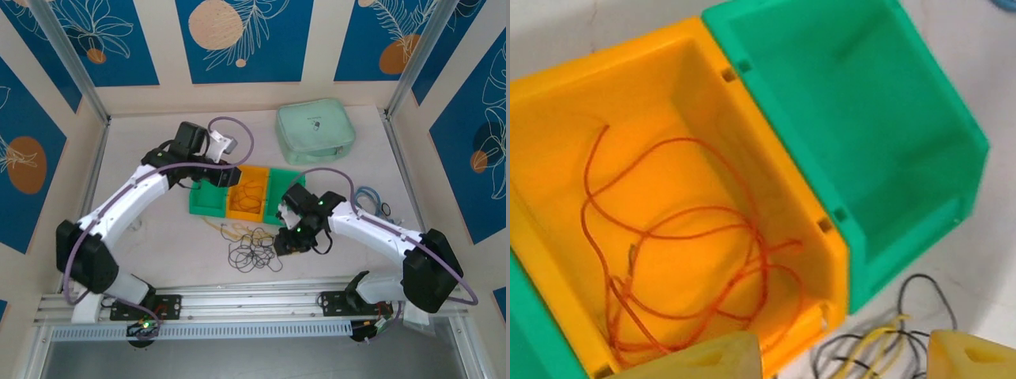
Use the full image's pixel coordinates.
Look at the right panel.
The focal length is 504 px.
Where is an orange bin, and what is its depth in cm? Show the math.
Pixel: (579, 69)
Edges: (535, 285), (777, 138)
Size in the image = √((777 − 535)² + (285 − 138)²) = 283 px
True size ≈ 12.0 cm
Depth = focal length × true size / size in the image = 504 × 12.0 / 283 = 21.4 cm
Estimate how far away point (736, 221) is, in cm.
30.5
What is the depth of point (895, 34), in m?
0.312
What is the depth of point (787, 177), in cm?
24.7
